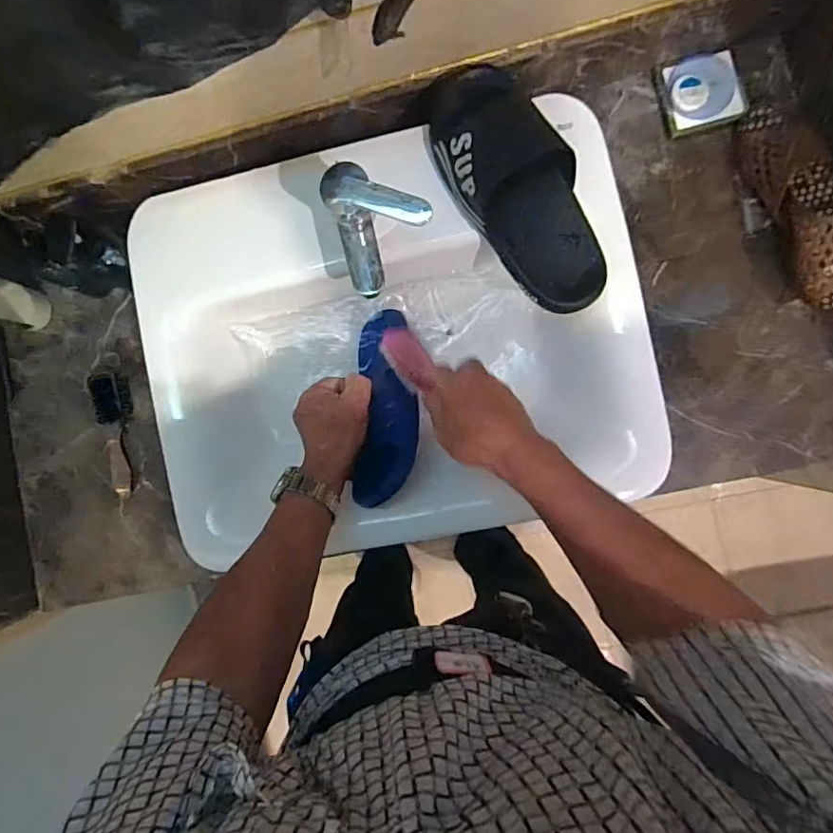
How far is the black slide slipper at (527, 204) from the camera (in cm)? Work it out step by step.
Edge pixels: (440, 78), (602, 292)
Actual size parallel to the image plane ≈ 27.0 cm
Size in the image = √((602 - 440)² + (292 - 78)²) = 268 px
Focal length ≈ 540 px
Depth = focal length × actual size / size in the image = 540 × 27.0 / 268 = 54.4 cm
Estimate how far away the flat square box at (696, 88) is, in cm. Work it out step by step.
Edge pixels: (660, 103), (740, 81)
Actual size parallel to the image plane ≈ 9.8 cm
Size in the image = √((740 - 660)² + (103 - 81)²) = 83 px
Depth = focal length × actual size / size in the image = 540 × 9.8 / 83 = 63.8 cm
